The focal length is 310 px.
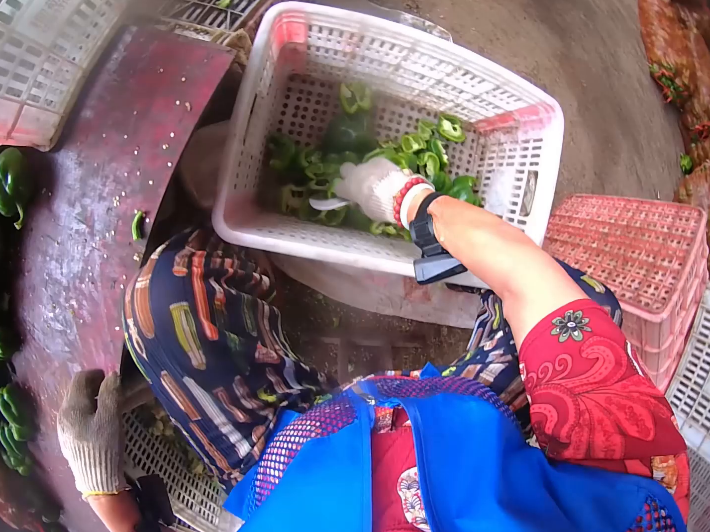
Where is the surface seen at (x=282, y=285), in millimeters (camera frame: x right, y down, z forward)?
(-168, 44, 694)

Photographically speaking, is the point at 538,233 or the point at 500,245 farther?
the point at 538,233

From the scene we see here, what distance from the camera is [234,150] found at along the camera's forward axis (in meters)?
0.36

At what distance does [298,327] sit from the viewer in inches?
28.18

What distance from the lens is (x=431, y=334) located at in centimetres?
77.9

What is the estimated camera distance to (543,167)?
449 millimetres

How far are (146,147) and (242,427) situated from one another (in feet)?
1.08

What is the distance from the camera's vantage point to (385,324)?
74.9cm

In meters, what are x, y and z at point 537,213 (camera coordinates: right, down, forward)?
(0.317, -0.093, 0.461)

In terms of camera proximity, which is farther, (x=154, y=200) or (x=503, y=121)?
(x=503, y=121)

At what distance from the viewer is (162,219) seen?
58.1 centimetres

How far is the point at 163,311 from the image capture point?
218mm

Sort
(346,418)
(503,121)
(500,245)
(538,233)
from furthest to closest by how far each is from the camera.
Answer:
(503,121), (538,233), (500,245), (346,418)

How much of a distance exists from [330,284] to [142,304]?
0.50 metres

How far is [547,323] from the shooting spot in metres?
0.21

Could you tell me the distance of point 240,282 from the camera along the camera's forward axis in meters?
0.33

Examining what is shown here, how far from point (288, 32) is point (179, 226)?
1.445 ft

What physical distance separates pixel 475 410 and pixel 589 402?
0.09 meters

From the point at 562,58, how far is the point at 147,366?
1.26 metres

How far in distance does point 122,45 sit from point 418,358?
0.92m

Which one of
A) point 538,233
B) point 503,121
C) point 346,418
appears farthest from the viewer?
point 503,121

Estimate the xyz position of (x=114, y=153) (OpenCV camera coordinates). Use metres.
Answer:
(-0.292, -0.138, 0.268)
